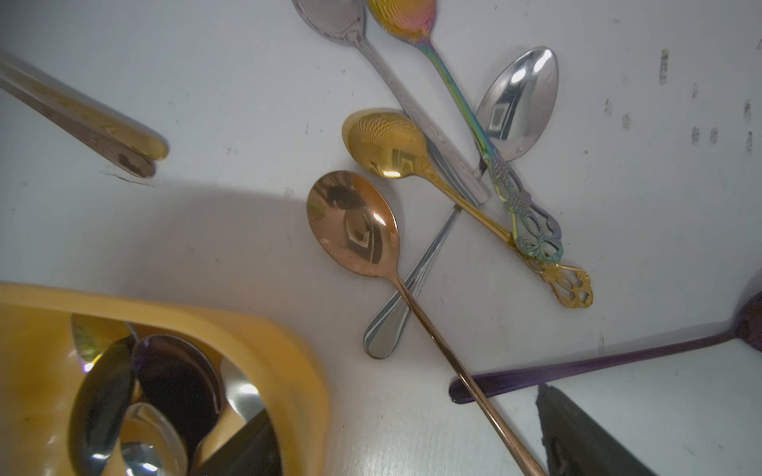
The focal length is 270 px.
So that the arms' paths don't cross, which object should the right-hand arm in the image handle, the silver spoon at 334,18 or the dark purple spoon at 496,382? the dark purple spoon
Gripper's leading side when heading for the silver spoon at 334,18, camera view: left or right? left
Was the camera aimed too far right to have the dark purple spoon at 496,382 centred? no
